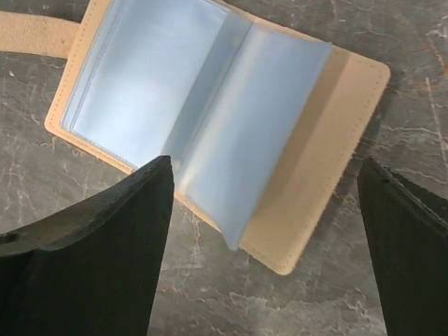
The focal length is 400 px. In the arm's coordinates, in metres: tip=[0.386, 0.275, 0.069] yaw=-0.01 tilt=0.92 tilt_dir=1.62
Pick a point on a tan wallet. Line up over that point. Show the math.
Tan wallet: pixel (336, 116)
Where the gripper would land: (272, 157)
Error right in the image ≈ 0.029 m
Error up in the image ≈ 0.018 m
Image right, in the arm's axes = (cos(yaw), sin(yaw)) = (cos(-0.01), sin(-0.01)) = (1.000, -0.010)
Image up, in the arm's axes = (-sin(yaw), cos(yaw)) = (0.010, 1.000)
Move = error right × image right + error up × image up = 0.029 × (1.000, -0.010) + 0.018 × (0.010, 1.000) = (0.029, 0.018) m
New position = tip + move = (0.386, 0.275) + (0.029, 0.018) = (0.415, 0.293) m
Length of the move = √(0.029² + 0.018²) = 0.034 m
Lined up to begin with (within 0.02 m)? 0.034 ≥ 0.02, so no
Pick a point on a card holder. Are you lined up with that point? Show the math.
Card holder: pixel (344, 92)
Where the gripper would land: (272, 157)
Error right in the image ≈ 0.033 m
Error up in the image ≈ 0.028 m
Image right, in the arm's axes = (cos(yaw), sin(yaw)) = (cos(-0.01), sin(-0.01)) = (1.000, -0.010)
Image up, in the arm's axes = (-sin(yaw), cos(yaw)) = (0.010, 1.000)
Move = error right × image right + error up × image up = 0.033 × (1.000, -0.010) + 0.028 × (0.010, 1.000) = (0.033, 0.028) m
New position = tip + move = (0.386, 0.275) + (0.033, 0.028) = (0.419, 0.303) m
Length of the move = √(0.033² + 0.028²) = 0.043 m
Lined up (within 0.02 m)? 0.043 ≥ 0.02, so no
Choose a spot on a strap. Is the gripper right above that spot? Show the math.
Strap: pixel (8, 32)
Where the gripper would land: (272, 157)
Error right in the image ≈ -0.125 m
Error up in the image ≈ 0.058 m
Image right, in the arm's axes = (cos(yaw), sin(yaw)) = (cos(-0.01), sin(-0.01)) = (1.000, -0.010)
Image up, in the arm's axes = (-sin(yaw), cos(yaw)) = (0.010, 1.000)
Move = error right × image right + error up × image up = -0.125 × (1.000, -0.010) + 0.058 × (0.010, 1.000) = (-0.124, 0.059) m
New position = tip + move = (0.386, 0.275) + (-0.124, 0.059) = (0.262, 0.334) m
Length of the move = √((-0.124)² + 0.059²) = 0.137 m
Lined up (within 0.02 m)? 0.137 ≥ 0.02, so no
